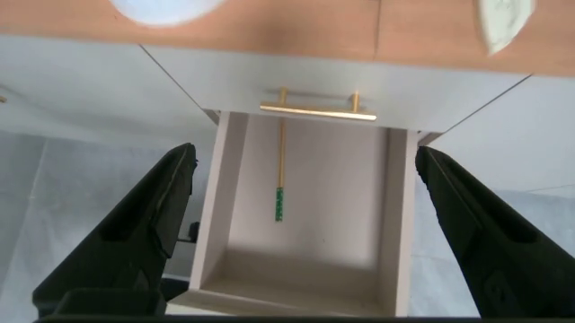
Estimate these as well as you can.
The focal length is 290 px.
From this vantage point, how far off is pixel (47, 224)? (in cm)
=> 105.3 cm.
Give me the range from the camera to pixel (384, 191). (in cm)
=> 61.5 cm.
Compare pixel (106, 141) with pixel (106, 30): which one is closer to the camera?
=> Pixel (106, 30).
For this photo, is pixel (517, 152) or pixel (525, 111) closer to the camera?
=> Pixel (525, 111).
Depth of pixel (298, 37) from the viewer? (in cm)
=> 25.9 cm.
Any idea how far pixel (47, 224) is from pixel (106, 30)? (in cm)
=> 110.2 cm.
